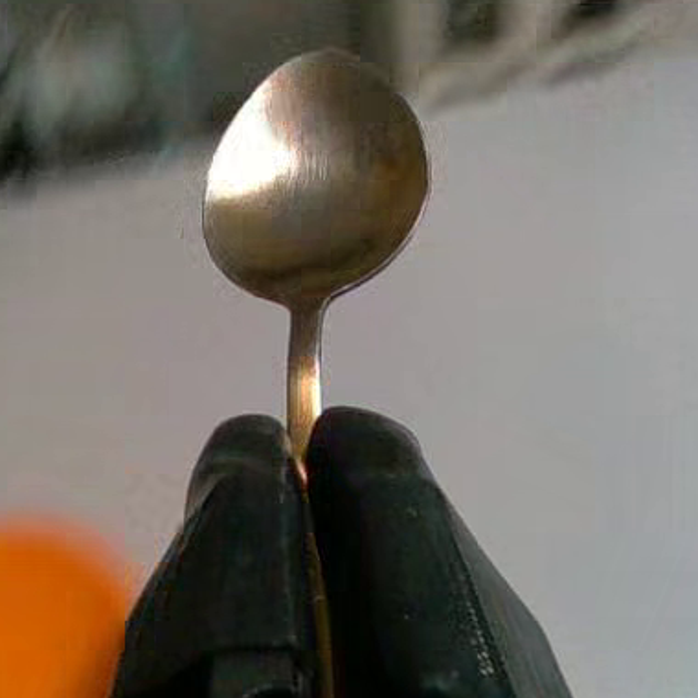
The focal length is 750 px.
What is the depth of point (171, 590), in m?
0.066
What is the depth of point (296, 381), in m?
0.119
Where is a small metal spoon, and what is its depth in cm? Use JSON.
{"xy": [316, 175], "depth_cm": 12.5}
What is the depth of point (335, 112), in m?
0.125
